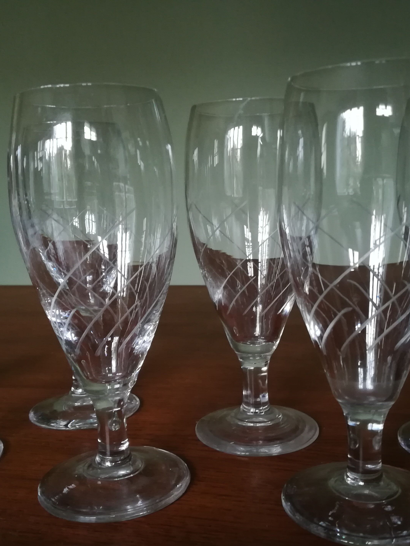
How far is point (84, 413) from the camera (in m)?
0.343
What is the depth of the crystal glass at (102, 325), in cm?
24.6
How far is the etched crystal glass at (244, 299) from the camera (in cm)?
29.7
